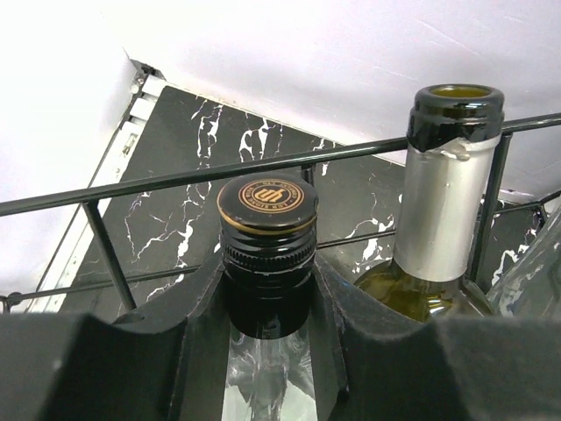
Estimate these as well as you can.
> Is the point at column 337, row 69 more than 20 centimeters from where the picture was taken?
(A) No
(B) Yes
(B) Yes
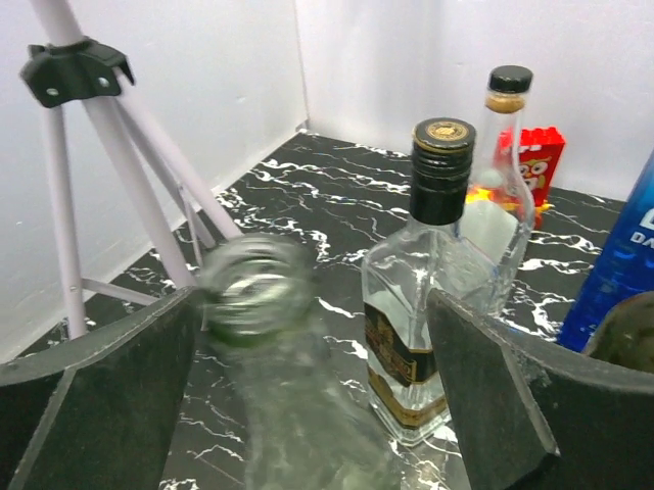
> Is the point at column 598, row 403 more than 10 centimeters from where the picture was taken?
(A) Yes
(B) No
(B) No
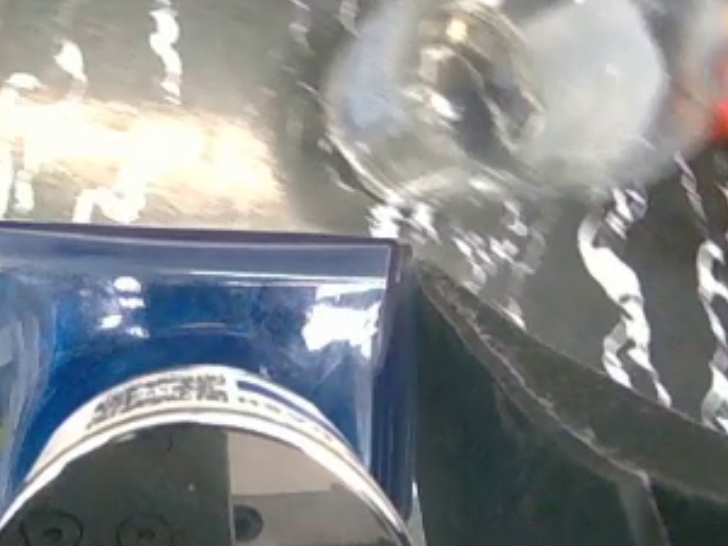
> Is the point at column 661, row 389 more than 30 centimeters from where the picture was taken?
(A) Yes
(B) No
(A) Yes
